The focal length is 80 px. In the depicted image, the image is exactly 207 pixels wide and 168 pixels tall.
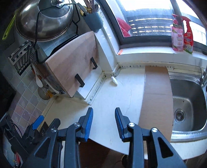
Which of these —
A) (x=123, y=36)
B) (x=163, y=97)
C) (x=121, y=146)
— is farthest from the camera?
(x=123, y=36)

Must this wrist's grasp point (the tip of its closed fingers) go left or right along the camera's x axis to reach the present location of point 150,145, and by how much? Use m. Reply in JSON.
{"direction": "right", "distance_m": 0.047}

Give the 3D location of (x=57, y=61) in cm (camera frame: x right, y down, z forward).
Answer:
(-16.3, -9.7, 23.6)

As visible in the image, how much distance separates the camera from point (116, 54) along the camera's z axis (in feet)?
1.849

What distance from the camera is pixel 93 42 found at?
15.29 inches

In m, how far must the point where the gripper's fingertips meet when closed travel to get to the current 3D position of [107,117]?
0.288

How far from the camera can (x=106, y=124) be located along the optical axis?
14.52 inches

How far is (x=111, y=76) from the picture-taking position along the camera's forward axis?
0.593 metres

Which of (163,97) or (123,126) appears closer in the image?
(123,126)

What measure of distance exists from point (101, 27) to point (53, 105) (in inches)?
32.41

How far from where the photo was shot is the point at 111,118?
38.0cm

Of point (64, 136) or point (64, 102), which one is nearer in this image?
point (64, 136)

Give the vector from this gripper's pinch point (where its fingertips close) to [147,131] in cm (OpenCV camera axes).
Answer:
(4.9, 1.2, -5.8)

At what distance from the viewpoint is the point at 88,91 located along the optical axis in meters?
0.511

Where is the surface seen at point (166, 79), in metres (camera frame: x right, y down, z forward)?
(0.372, -0.056, 0.362)

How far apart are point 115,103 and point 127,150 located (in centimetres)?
25.7

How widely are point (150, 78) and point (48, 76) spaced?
0.619 meters

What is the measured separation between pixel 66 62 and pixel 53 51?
75 millimetres

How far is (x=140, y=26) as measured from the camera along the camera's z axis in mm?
904

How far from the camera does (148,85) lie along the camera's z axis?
1.309 feet

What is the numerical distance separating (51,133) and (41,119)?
0.197m

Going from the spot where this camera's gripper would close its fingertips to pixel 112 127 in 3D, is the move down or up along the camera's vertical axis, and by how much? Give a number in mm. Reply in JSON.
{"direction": "down", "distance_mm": 148}

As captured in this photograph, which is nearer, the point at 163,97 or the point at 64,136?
the point at 64,136

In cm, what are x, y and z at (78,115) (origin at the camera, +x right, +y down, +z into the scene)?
(-16.3, 17.1, 48.3)

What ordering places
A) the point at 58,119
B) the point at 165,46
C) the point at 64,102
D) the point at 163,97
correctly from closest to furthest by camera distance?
the point at 58,119, the point at 163,97, the point at 165,46, the point at 64,102

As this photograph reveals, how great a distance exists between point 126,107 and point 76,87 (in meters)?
0.276

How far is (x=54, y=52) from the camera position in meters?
0.241
